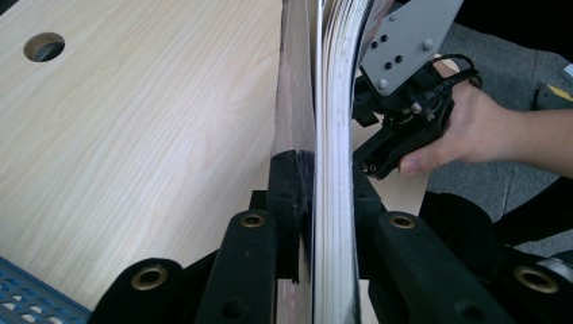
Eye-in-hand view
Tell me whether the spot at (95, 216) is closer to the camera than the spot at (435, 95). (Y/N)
N
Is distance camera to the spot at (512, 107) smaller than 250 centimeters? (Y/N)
Y
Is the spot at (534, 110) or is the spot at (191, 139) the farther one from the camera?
The spot at (534, 110)
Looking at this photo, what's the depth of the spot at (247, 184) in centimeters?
Approx. 33.5 centimeters
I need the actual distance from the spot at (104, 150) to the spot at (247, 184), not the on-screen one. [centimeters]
Approx. 17.1 centimeters
